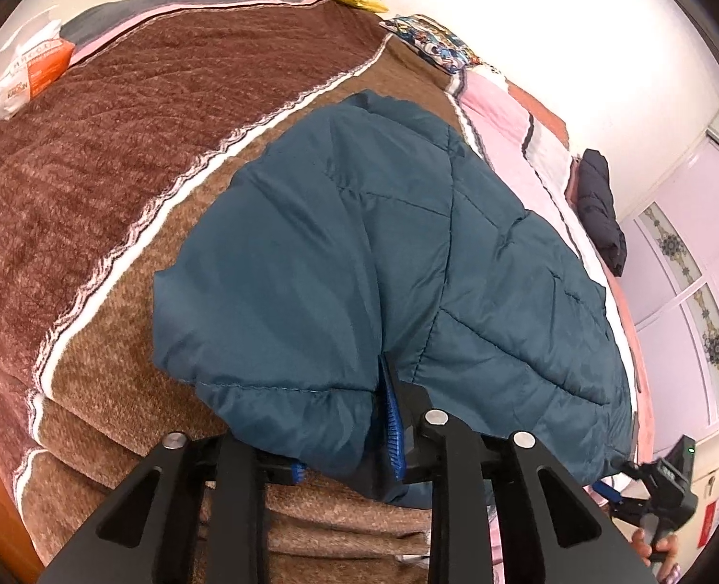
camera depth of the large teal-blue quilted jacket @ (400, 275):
14.8cm
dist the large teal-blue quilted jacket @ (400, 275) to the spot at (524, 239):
13.7cm
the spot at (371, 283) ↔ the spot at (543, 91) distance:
179.9cm
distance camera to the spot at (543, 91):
110.0cm
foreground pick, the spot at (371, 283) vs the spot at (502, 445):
The spot at (502, 445)
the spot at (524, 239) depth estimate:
21.3cm
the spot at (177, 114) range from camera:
19.9cm
